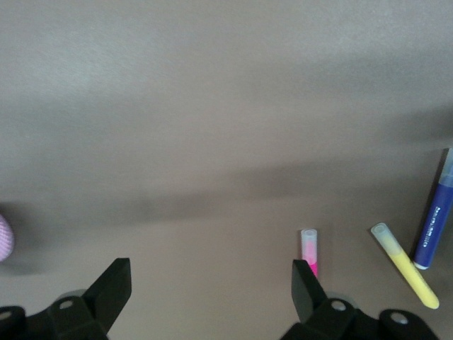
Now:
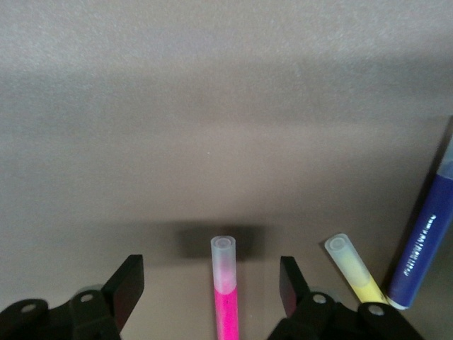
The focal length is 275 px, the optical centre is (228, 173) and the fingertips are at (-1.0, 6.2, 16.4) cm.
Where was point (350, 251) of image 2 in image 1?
[387, 233]
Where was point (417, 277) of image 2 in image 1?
[432, 247]
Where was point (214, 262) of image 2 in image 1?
[303, 244]
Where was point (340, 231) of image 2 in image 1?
[381, 221]
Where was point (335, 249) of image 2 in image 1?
[378, 232]
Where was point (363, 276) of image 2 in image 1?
[397, 249]
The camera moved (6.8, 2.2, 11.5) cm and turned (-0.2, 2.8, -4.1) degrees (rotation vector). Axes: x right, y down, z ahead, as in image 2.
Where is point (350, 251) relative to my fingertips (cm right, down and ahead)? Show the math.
In image 1: (387, 233)
Lens distortion: small, but the shift is too small to rely on once the turn is undone
Depth by eye ≈ 17.4 cm
Right of the camera = (x - centre x) × depth / focal length = (350 - 228) × 17.4 / 275 = 7.7 cm
Down from the camera = (y - centre y) × depth / focal length = (251 - 173) × 17.4 / 275 = 4.9 cm
From the fingertips = (right, down, depth) - fingertips = (7.7, 4.9, 17.4) - (-1.0, 6.2, 16.4) = (8.7, -1.3, 1.0) cm
Between the fingers? no
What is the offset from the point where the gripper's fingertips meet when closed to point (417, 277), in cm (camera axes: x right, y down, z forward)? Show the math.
In image 1: (432, 247)
Lens distortion: small
Without the rotation = (432, 247) rotated by (0.2, -2.8, 4.1) degrees = (406, 257)
Disparity in y = 257 - 277 = -20 px
Pixels from centre = 257 - 173 = 84 px
Depth = (focal length × move down - pixels from centre × move ahead) / disparity = (275 × 2.2 - 84 × 11.5) / (-20) = (605 - 966) / (-20) = -361 / (-20) = 18.1 cm
Right of the camera ≈ 12.6 cm
Down from the camera ≈ 6.9 cm
From the fingertips = (right, down, depth) - fingertips = (12.6, 6.9, 18.1) - (-1.0, 6.2, 16.4) = (13.6, 0.7, 1.7) cm
Between the fingers? no
